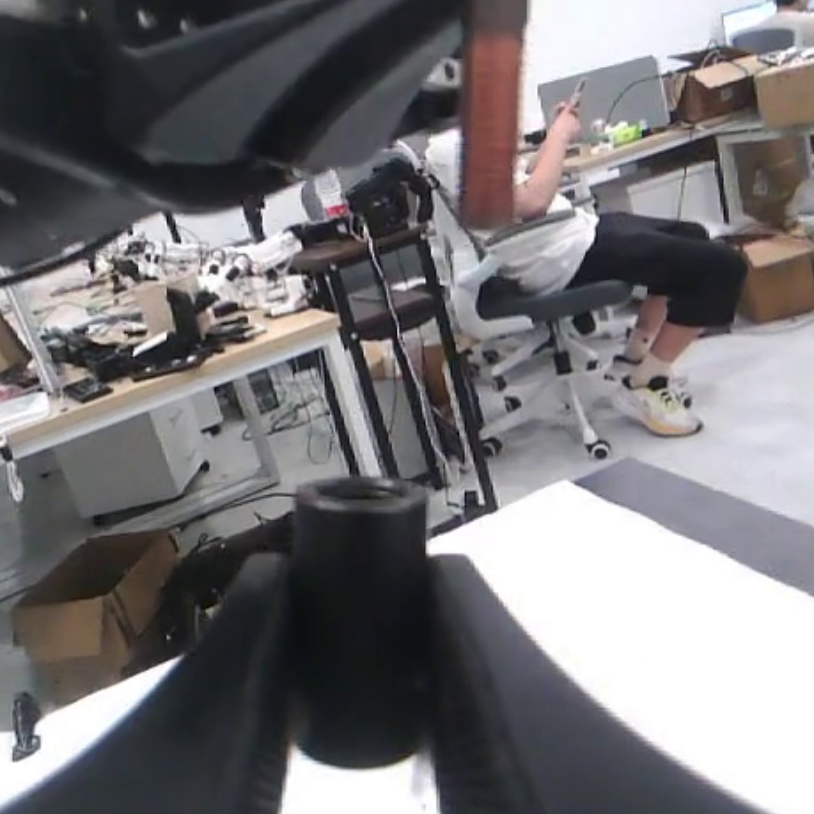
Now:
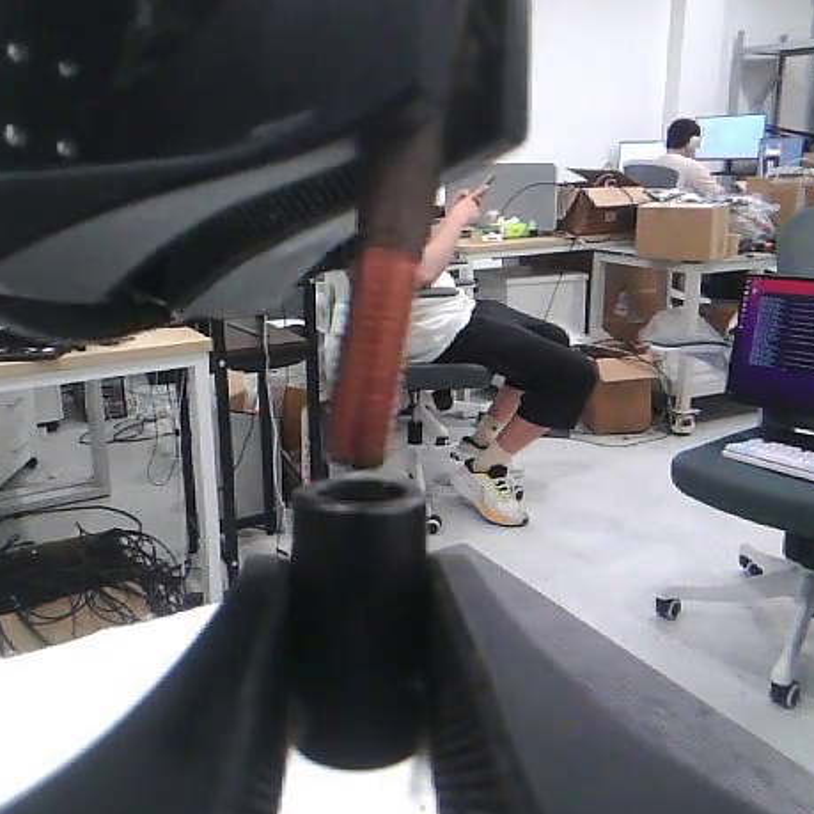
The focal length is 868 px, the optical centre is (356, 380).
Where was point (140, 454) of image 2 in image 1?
[299, 439]
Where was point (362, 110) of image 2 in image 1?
out of view
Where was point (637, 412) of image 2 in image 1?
[800, 291]
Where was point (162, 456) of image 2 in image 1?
[319, 437]
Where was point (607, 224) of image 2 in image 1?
[724, 103]
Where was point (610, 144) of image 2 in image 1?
[713, 23]
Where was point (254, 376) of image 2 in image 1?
[388, 343]
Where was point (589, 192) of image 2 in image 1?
[697, 75]
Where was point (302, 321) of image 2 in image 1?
[423, 279]
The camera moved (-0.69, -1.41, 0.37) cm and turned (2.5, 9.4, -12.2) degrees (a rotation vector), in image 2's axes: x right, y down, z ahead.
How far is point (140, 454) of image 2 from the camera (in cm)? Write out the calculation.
In image 1: (299, 439)
Lens distortion: small
Corrected for the turn = (299, 439) rotated by (-2.5, -9.4, 12.2) degrees = (138, 450)
Shift in y = 450 - 454 = -4 px, too small to triangulate
Estimated depth ~ 313.8 cm
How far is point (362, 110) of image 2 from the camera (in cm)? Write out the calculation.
In image 1: out of view, so can't triangulate
Estimated depth ~ 10.7 cm
